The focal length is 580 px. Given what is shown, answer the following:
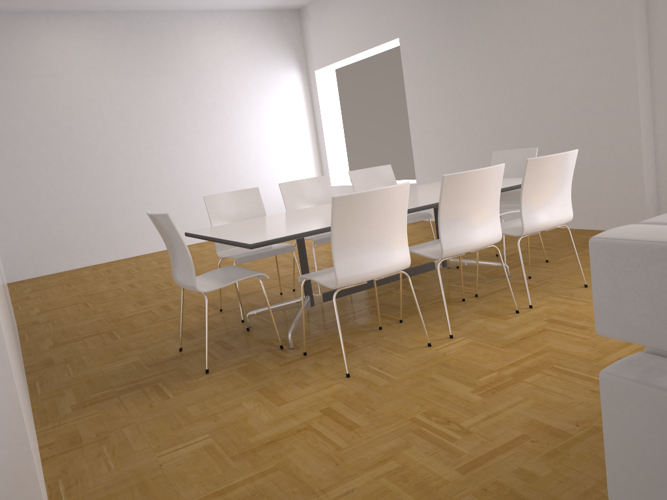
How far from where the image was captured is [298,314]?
3.67 m

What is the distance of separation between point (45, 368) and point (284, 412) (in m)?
2.04

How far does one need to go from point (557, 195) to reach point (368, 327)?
1.46 m

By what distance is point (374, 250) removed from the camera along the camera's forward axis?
2.99 meters

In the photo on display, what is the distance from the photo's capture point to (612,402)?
146 centimetres

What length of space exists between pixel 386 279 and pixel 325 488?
2.33 m

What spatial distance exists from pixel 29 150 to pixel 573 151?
7.00 meters

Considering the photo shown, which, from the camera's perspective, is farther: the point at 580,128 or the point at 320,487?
the point at 580,128

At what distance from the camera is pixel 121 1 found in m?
7.82

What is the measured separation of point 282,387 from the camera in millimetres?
2941

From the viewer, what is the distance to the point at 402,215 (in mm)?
3056

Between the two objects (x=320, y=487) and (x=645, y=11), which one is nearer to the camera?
(x=320, y=487)

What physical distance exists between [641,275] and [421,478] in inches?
42.2

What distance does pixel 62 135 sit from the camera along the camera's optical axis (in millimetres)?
7969

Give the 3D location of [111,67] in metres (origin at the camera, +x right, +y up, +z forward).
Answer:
(-3.16, 2.43, 8.23)

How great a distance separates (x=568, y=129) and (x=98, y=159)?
620 cm

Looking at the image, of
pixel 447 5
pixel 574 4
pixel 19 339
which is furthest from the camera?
pixel 447 5

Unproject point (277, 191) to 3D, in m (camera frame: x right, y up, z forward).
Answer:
(-0.94, 0.77, 9.65)

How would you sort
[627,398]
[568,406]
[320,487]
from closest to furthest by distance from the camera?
[627,398], [320,487], [568,406]

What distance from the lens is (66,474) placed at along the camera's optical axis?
236cm

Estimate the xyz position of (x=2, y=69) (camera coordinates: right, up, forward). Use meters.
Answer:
(-4.33, 2.21, 7.56)

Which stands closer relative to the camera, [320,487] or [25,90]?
[320,487]

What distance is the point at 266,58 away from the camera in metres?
9.41
